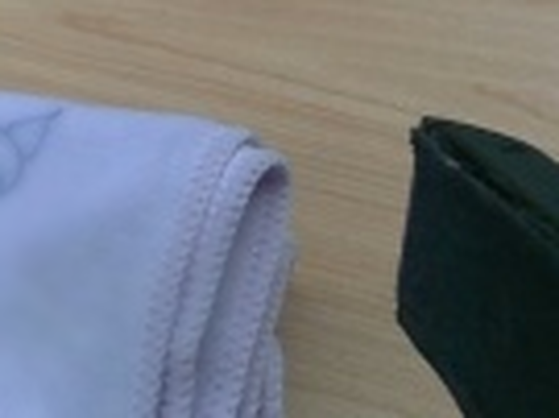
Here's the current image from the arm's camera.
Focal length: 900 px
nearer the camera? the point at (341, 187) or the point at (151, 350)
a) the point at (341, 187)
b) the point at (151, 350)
b
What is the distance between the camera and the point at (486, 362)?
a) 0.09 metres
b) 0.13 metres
a
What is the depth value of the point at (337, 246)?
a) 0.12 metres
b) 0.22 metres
b
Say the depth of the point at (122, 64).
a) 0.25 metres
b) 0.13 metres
a
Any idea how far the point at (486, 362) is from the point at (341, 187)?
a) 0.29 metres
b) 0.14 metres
b
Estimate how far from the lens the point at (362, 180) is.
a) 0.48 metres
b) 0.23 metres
b
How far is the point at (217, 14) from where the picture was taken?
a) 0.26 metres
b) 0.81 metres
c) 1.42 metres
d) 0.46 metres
a
